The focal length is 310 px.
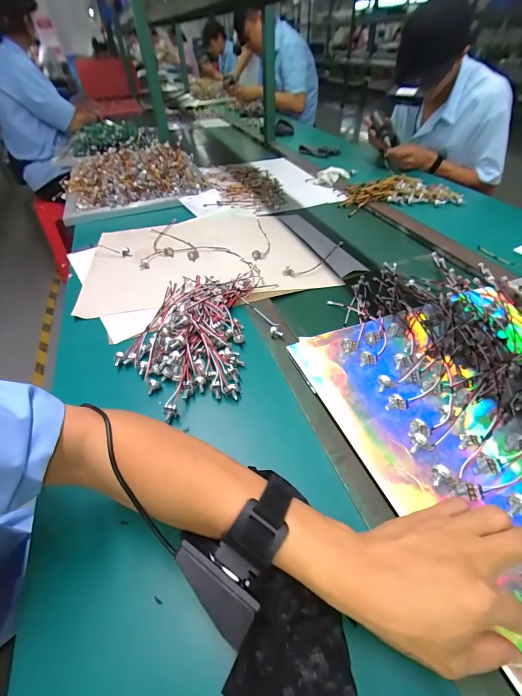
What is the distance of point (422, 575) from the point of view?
200 millimetres

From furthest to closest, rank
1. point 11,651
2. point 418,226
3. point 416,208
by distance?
point 416,208, point 418,226, point 11,651

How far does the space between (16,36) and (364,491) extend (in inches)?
84.21

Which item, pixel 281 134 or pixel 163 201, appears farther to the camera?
pixel 281 134

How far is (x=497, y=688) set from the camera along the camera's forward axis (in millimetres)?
224

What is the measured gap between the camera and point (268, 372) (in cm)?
44.8

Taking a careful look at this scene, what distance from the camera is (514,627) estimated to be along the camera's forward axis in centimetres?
18.6

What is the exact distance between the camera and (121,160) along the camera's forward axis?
37.51 inches

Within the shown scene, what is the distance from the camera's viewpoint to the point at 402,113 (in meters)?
1.053

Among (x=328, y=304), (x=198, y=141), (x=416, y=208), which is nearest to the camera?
(x=328, y=304)

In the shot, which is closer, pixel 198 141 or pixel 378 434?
pixel 378 434

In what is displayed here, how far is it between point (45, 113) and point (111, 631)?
75.60 inches

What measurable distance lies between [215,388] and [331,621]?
25.7 cm

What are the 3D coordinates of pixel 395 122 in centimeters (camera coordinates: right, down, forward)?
(46.9, -78.8, 110.0)

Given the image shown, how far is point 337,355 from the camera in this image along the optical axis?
0.446 m

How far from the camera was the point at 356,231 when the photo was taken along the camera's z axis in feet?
2.651

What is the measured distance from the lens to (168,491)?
0.231m

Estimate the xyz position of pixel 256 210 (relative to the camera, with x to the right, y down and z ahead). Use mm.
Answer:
(-13, -379, 869)

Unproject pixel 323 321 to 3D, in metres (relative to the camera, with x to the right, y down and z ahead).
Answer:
(0.110, -0.046, 0.553)

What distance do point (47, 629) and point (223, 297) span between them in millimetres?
439

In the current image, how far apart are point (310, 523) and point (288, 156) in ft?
4.426

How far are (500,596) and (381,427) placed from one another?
0.180 m

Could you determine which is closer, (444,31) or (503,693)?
(503,693)
